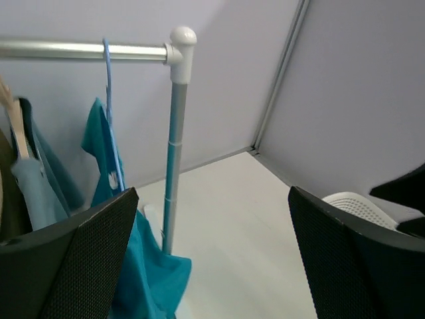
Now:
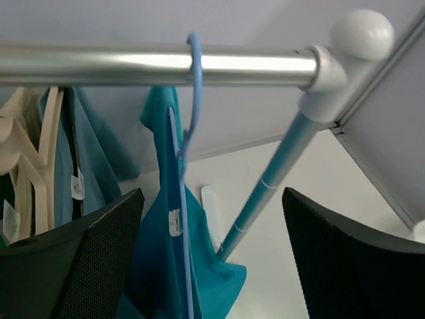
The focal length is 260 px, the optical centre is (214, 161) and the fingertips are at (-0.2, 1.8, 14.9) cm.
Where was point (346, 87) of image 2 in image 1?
[185, 61]
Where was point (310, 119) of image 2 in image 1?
[176, 83]
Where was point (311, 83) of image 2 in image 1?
[166, 59]
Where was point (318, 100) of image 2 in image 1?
[175, 70]
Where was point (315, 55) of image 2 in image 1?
[165, 46]
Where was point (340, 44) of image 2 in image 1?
[173, 39]
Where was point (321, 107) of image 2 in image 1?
[178, 74]
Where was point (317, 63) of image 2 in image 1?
[166, 49]
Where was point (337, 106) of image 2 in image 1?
[187, 72]
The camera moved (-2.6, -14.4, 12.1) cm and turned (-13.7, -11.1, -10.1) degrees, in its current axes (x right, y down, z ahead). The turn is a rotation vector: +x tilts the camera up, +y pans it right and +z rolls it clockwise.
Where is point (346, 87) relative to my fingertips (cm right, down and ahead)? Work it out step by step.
In image 1: (185, 61)
Lens distortion: small
Without the rotation = (185, 61) rotated by (13.7, 11.1, 10.1) degrees = (262, -19)
Disparity in y = -19 - 87 = -106 px
Pixels from centre = -19 - 161 = -180 px
Depth = (focal length × move down - pixels from centre × move ahead) / disparity = (260 × (-14.4) - (-180) × 12.1) / (-106) = (-3744 - (-2178)) / (-106) = -1566 / (-106) = 14.8 cm
Right of the camera = (x - centre x) × depth / focal length = (346 - 214) × 14.8 / 260 = 7.5 cm
Down from the camera = (y - centre y) × depth / focal length = (87 - 161) × 14.8 / 260 = -4.2 cm
Offset = (right, down, depth) - fingertips = (7.5, -4.2, 14.8) - (-0.2, 1.8, 14.9) = (7.7, -6.0, -0.1) cm
If I closed now, would that point be between the fingertips? no
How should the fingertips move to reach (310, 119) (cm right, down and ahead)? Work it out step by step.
In image 1: (176, 83)
Lens distortion: small
Without the rotation = (176, 83) rotated by (13.7, 11.1, 10.1) degrees = (247, 8)
Disparity in y = 8 - 119 = -111 px
Pixels from centre = 8 - 161 = -153 px
Depth = (focal length × move down - pixels from centre × move ahead) / disparity = (260 × (-14.4) - (-153) × 12.1) / (-111) = (-3744 - (-1851.3)) / (-111) = -1892.7 / (-111) = 17.1 cm
Right of the camera = (x - centre x) × depth / focal length = (310 - 214) × 17.1 / 260 = 6.3 cm
Down from the camera = (y - centre y) × depth / focal length = (119 - 161) × 17.1 / 260 = -2.8 cm
Offset = (right, down, depth) - fingertips = (6.3, -2.8, 17.1) - (-0.2, 1.8, 14.9) = (6.5, -4.6, 2.2) cm
If I closed now, would that point be between the fingertips? no
